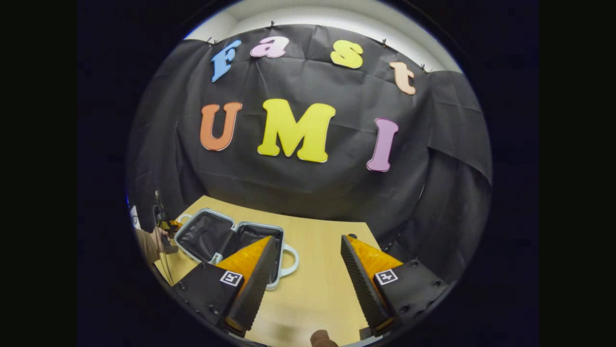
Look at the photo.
[request] Depth of the spot at (325, 273) from the viewer?
[reply] 561 mm
[request] Depth of the spot at (227, 100) from the viewer?
[reply] 715 mm
[request] Depth of the spot at (394, 83) from the viewer?
[reply] 618 mm
[request] Depth of the spot at (308, 286) from the viewer?
[reply] 485 mm
[request] Depth of the spot at (344, 287) from the viewer?
[reply] 487 mm
[request] Depth of the spot at (298, 306) from the viewer?
[reply] 387 mm
[request] Find the depth of the spot at (296, 104).
[reply] 690 mm
